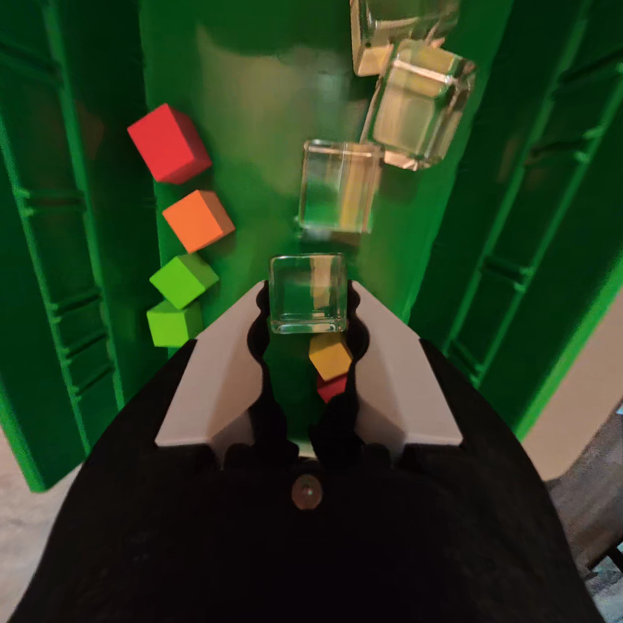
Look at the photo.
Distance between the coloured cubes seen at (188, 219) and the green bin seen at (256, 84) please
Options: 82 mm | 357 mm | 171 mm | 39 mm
82 mm
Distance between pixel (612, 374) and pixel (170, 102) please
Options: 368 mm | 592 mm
368 mm
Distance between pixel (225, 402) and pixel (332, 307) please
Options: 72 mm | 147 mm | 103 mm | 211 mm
72 mm
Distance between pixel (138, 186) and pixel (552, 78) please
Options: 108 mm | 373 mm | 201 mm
201 mm
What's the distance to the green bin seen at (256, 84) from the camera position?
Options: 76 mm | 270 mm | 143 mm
143 mm
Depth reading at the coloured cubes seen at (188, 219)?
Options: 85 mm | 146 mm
146 mm
